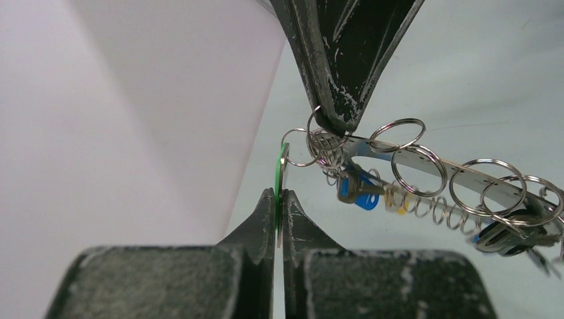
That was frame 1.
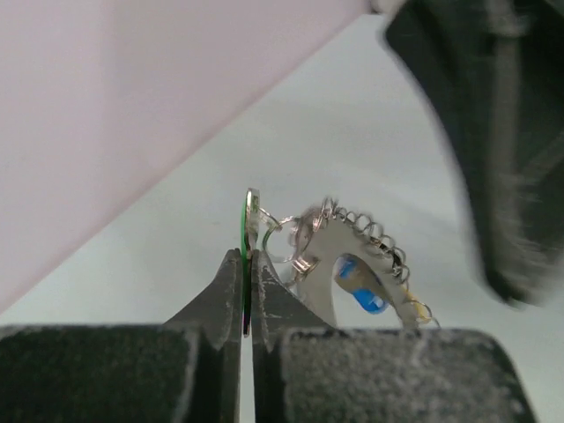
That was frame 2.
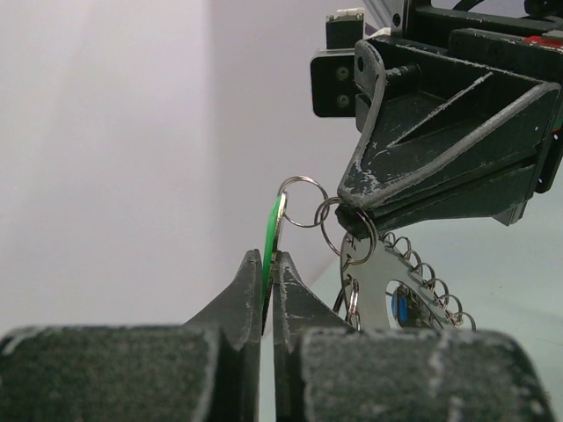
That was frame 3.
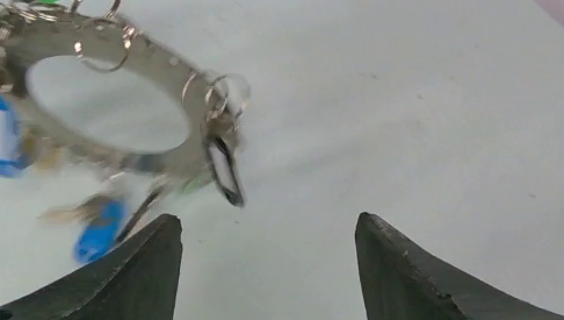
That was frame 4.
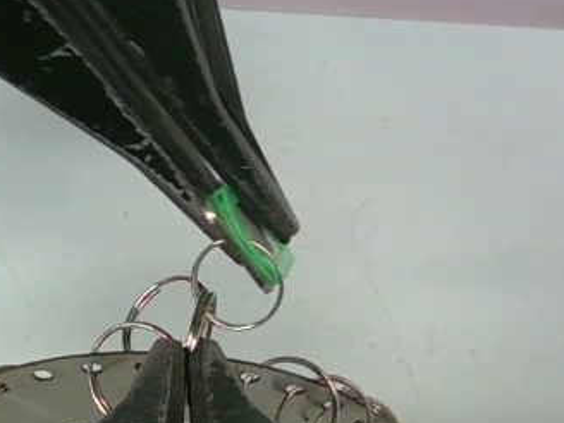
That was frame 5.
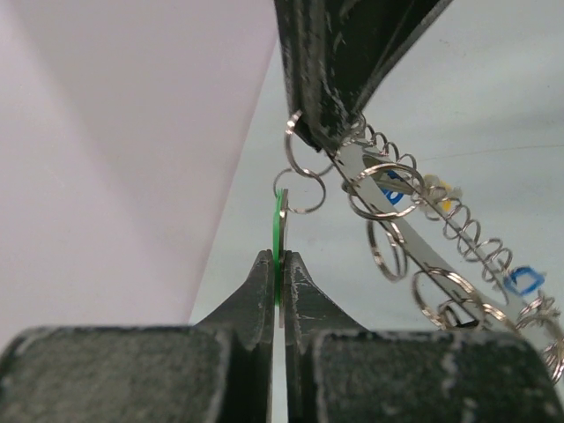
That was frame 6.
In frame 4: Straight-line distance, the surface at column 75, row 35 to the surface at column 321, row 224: two hundred thirty-three millimetres.
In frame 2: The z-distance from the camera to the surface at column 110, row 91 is five hundred ninety-two millimetres.
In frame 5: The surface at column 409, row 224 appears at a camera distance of five hundred fifty-one millimetres.
